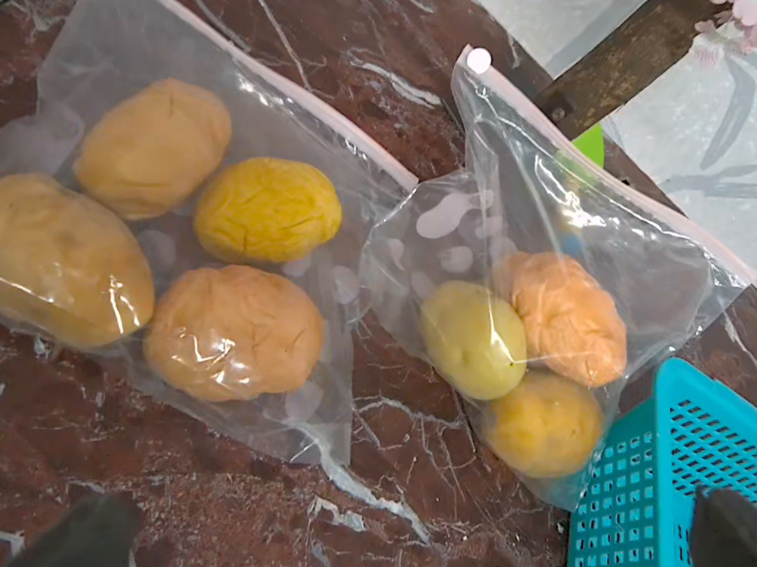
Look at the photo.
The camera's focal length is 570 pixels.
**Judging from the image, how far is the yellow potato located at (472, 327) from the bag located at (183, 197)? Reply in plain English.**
Going straight from the yellow potato located at (472, 327) to the bag located at (183, 197) covers 0.178 m.

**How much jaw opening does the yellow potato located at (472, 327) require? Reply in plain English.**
To grasp the yellow potato located at (472, 327), the gripper must open about 0.072 m.

